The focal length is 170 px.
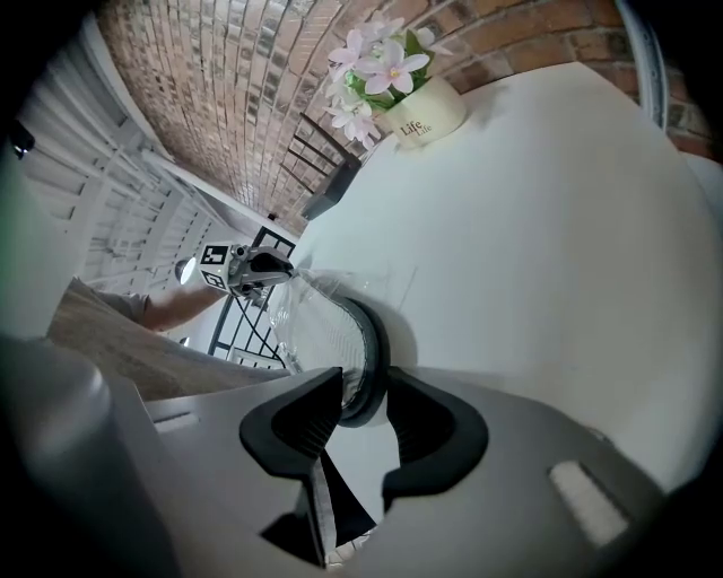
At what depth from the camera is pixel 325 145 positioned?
1.765 feet

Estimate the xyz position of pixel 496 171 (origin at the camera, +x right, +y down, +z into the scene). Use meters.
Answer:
(0.121, -0.100, 0.113)

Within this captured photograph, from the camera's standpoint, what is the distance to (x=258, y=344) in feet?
5.420

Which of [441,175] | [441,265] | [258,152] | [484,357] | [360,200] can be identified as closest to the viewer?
[484,357]

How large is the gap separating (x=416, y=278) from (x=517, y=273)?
0.075 metres

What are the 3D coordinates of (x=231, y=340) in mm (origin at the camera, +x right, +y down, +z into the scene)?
(-1401, 625, 1517)

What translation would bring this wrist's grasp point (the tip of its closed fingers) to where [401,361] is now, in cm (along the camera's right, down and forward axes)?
(3.5, 0.4, 0.7)

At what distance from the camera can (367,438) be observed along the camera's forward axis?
0.100 m

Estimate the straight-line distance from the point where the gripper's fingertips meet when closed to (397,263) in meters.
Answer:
0.101

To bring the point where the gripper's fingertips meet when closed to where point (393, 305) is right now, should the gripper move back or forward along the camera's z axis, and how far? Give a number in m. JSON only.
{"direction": "forward", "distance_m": 0.038}

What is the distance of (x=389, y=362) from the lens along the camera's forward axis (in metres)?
0.121

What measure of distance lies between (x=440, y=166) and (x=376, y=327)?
0.203 metres

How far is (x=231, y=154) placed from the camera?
2.538ft

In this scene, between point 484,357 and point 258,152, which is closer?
point 484,357

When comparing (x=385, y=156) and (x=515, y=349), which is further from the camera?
(x=385, y=156)

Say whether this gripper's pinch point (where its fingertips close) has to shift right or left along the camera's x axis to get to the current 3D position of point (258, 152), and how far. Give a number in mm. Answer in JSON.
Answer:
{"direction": "left", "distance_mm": 552}

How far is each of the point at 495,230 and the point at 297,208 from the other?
1419 millimetres

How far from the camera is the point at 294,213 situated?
55.62 inches

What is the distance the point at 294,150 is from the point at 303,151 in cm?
5.0

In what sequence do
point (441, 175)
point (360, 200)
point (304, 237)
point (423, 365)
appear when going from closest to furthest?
point (423, 365) < point (441, 175) < point (360, 200) < point (304, 237)

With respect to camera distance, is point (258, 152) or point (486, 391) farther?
point (258, 152)

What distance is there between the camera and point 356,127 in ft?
0.665

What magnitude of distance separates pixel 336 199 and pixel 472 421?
0.483m

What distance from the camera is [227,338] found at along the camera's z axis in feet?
4.917

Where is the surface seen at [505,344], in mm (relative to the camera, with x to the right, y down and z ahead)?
(76, 33, 71)

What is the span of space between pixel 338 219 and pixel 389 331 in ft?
0.987

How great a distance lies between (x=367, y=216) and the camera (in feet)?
0.856
